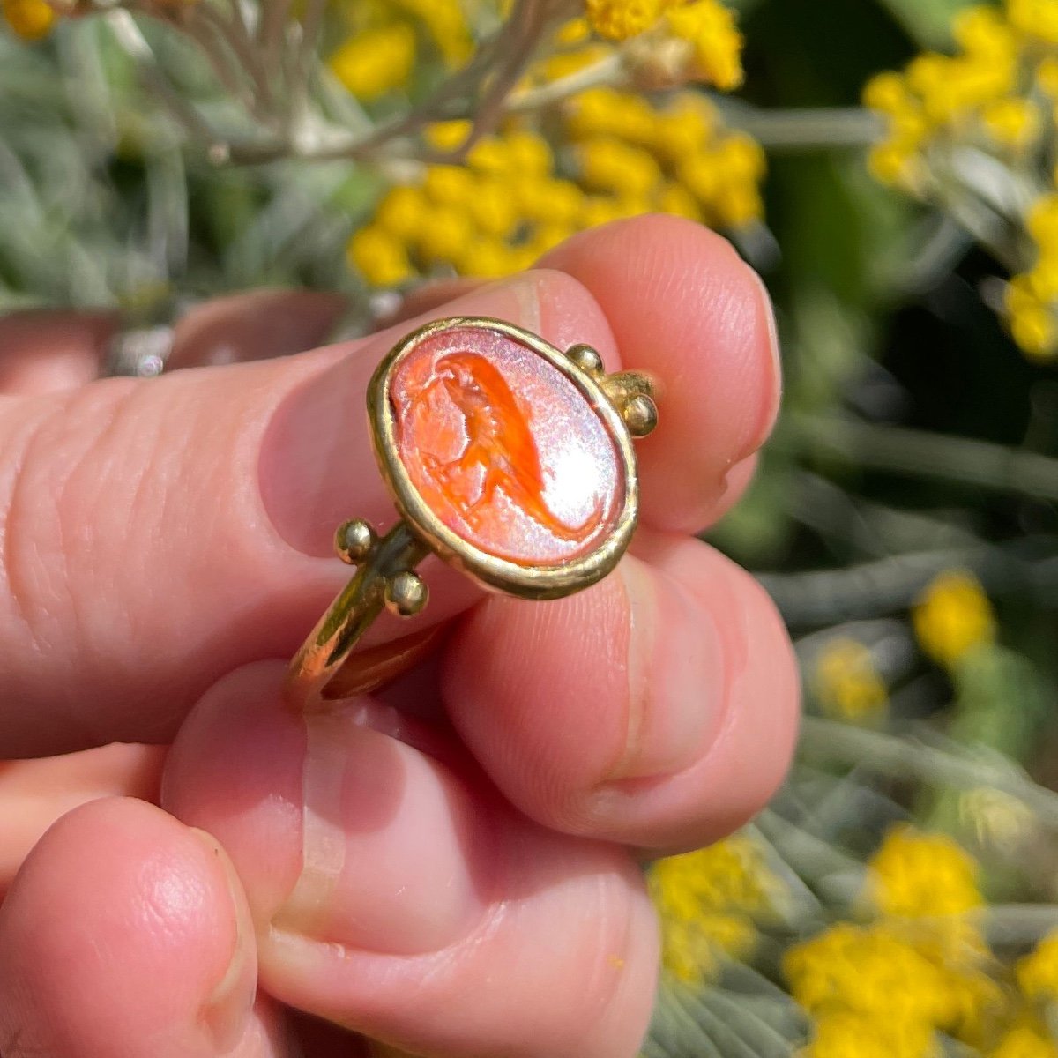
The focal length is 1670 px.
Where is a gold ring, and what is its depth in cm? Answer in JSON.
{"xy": [483, 481], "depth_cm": 7.2}
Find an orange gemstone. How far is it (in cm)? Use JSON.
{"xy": [506, 448], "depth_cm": 7.3}
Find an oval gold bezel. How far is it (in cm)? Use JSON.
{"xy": [454, 540], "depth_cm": 6.8}
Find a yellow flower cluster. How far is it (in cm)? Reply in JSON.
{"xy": [555, 202], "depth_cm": 11.3}
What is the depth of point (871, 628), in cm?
15.7
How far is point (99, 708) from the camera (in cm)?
8.2
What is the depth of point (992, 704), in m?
0.14
